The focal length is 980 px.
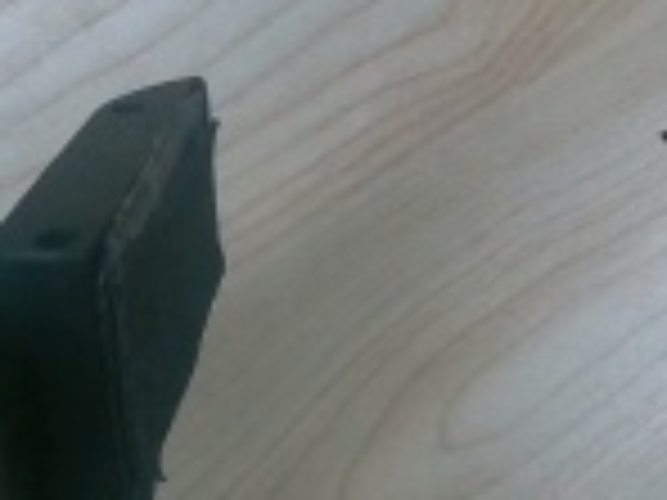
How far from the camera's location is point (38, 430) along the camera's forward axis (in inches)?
3.33

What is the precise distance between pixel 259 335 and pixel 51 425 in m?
0.098

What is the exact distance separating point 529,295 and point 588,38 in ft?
0.165

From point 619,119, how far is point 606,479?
67 mm

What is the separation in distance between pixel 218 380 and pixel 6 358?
3.96 inches

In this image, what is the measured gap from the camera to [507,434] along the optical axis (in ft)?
0.587

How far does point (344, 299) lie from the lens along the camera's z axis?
181mm

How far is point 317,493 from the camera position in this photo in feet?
0.590

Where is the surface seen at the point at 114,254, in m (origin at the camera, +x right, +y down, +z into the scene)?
(-0.018, 0.000, 0.082)

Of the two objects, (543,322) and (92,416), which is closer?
(92,416)

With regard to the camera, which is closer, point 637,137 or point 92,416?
point 92,416

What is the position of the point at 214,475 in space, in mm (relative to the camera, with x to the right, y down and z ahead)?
(-21, 40, 181)

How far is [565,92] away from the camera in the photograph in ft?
0.595

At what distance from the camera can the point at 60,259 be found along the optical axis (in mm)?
79

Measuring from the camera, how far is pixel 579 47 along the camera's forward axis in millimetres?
182

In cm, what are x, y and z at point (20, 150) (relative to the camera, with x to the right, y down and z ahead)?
(-5.8, -1.9, 18.5)

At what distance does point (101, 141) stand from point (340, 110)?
8.8 cm

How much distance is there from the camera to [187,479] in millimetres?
181

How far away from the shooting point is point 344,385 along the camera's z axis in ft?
0.593

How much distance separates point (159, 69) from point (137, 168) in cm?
9.7
